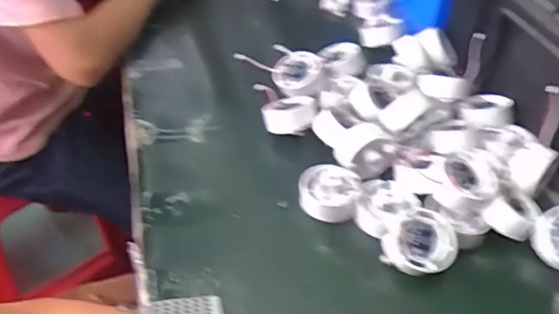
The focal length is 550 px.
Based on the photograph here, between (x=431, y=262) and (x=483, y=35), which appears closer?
(x=431, y=262)

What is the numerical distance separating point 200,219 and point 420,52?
1.188ft

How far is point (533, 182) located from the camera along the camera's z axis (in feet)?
1.75

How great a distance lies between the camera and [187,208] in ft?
1.75

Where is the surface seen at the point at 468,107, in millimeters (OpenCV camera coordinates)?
(216, -57, 633)

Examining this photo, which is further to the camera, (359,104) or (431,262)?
(359,104)

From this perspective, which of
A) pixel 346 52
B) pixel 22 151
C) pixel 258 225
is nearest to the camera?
pixel 258 225

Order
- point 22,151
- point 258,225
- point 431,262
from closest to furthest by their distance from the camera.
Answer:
point 431,262 < point 258,225 < point 22,151

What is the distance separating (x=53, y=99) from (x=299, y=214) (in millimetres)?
579

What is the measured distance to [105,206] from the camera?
38.41 inches

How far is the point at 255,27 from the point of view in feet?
3.02

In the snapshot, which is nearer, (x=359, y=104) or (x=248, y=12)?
(x=359, y=104)

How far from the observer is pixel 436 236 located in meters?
0.48

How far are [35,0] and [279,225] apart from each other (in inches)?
15.33

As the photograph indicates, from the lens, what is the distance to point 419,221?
0.48 meters

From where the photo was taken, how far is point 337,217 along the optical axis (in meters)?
0.53

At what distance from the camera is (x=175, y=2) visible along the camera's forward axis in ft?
3.32

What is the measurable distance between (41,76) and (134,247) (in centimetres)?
51.2

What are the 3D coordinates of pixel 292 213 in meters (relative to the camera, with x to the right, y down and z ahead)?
(0.013, 0.055, 0.537)

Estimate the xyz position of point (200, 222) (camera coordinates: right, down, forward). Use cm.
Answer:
(-7.5, 6.2, 52.3)

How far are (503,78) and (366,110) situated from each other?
156 millimetres

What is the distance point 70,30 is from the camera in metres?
0.68

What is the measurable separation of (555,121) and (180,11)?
72.0cm
